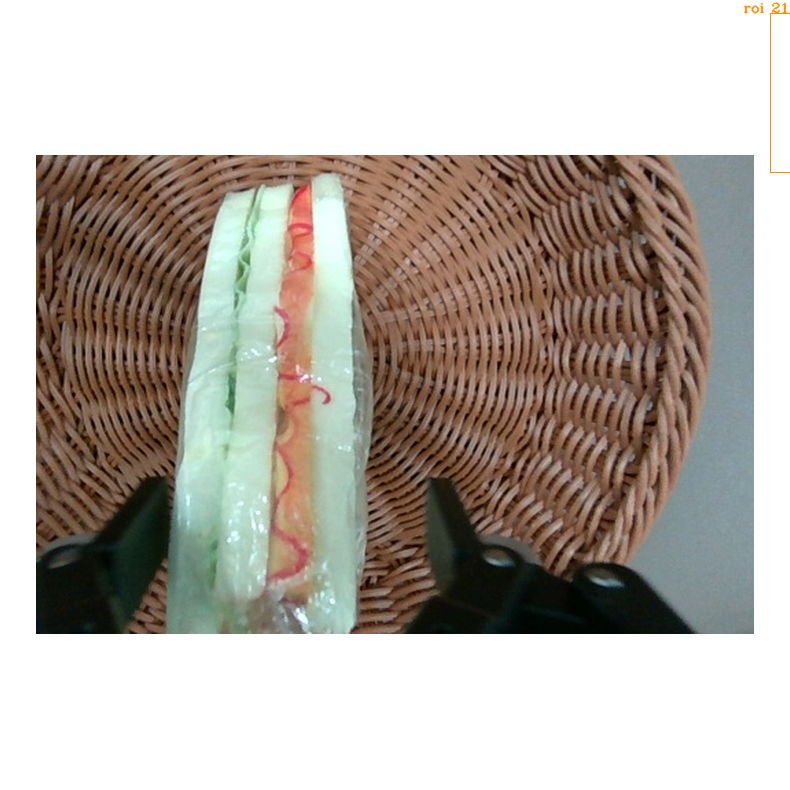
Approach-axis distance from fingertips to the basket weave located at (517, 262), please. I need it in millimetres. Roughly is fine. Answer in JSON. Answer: {"answer_mm": 70}
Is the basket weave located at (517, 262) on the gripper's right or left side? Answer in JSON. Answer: {"answer": "right"}
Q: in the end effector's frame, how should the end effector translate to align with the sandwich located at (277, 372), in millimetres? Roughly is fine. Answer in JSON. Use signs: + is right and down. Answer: {"right_mm": -6, "down_mm": -41}
